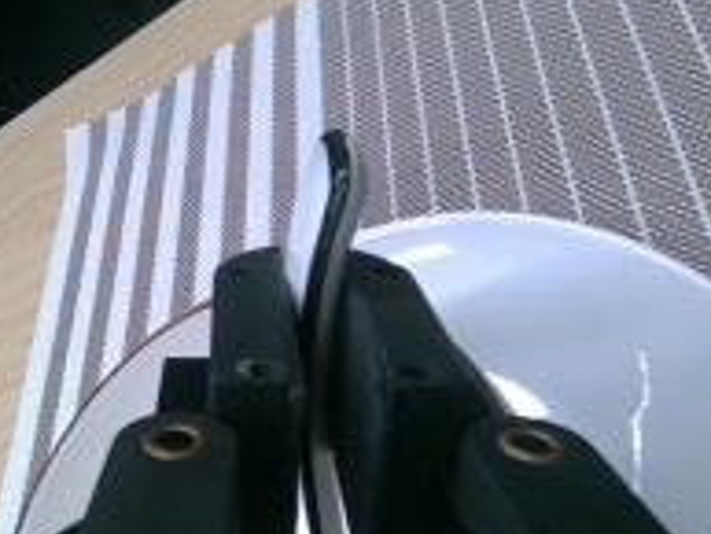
**What distance separates pixel [583, 403] from the camera? Use a full sentence.**
The distance between the camera and pixel [583, 403] comes out to 18.3 cm.

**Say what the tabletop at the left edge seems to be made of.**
Light-coloured wood

**Depth estimate for pixel [208, 244], please. Tell me briefly.**
In camera coordinates, pixel [208, 244] has a depth of 29.4 cm.

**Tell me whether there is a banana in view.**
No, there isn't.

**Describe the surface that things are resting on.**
A striped woven placemat lies on a light wooden table.

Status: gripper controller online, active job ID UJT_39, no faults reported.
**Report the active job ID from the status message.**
UJT_39

**Pixel [329, 429] closer than the spot at [694, 403]?**
Yes.

